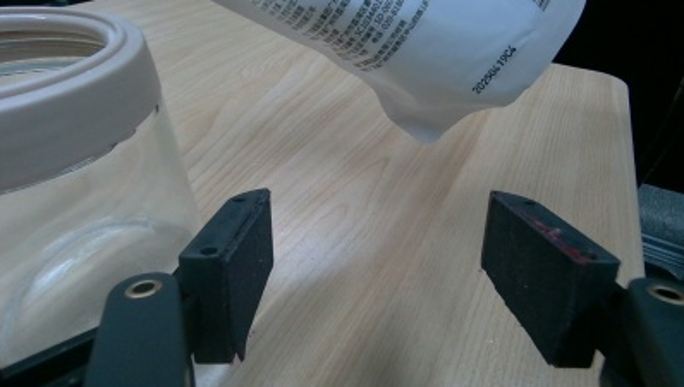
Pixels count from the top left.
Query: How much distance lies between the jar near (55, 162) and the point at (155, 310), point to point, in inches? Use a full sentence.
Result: From the jar near (55, 162) to the point at (155, 310) it is 1.8 in.
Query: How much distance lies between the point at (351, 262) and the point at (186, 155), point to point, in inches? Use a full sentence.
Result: From the point at (351, 262) to the point at (186, 155) it is 4.9 in.
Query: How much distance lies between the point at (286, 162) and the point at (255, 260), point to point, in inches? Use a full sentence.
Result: From the point at (286, 162) to the point at (255, 260) it is 5.5 in.
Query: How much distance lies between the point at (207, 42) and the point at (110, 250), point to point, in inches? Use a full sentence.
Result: From the point at (207, 42) to the point at (110, 250) it is 10.7 in.
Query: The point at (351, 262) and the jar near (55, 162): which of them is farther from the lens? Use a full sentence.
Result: Of the point at (351, 262) and the jar near (55, 162), the camera is farther from the point at (351, 262).
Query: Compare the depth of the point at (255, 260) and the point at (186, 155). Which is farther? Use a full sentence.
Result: Looking at the point at (255, 260) and the point at (186, 155), the one further back is the point at (186, 155).
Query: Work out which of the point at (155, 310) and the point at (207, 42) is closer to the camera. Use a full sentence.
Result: The point at (155, 310) and the point at (207, 42) differ in depth, and the closer of them is the point at (155, 310).
